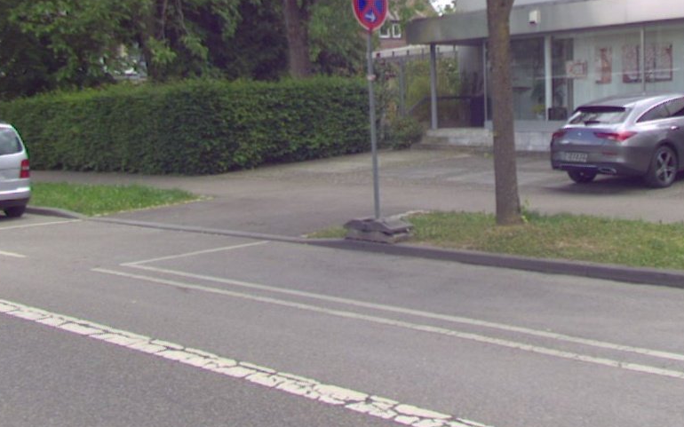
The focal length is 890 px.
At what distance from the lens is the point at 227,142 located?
21033 mm

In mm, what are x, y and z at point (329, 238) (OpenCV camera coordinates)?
(-130, 272, 10502)

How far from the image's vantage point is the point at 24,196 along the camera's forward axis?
48.2ft

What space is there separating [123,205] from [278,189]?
3.04 meters

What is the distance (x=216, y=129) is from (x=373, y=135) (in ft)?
17.5

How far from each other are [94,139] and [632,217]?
16.7 m

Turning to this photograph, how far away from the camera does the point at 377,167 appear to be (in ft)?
65.1

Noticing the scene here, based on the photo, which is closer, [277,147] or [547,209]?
[547,209]

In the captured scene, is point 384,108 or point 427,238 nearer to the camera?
point 427,238

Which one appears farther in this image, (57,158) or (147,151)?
(57,158)

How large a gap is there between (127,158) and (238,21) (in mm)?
10364

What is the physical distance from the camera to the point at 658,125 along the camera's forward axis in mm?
13520

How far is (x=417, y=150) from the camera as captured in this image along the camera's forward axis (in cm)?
2299

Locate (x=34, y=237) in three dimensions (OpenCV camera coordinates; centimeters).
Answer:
(-414, 29, 1240)

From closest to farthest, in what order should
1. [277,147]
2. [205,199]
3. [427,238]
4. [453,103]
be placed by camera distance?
[427,238]
[205,199]
[277,147]
[453,103]

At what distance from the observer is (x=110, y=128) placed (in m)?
23.5

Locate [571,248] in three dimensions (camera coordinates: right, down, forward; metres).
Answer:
(2.28, 0.33, 8.73)

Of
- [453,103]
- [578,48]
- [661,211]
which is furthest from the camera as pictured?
[453,103]

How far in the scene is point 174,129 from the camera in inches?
846

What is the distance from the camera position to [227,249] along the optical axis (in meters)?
10.6

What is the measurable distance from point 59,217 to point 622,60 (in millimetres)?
12039

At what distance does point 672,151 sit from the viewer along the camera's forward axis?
44.8ft

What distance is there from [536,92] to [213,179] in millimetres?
7912
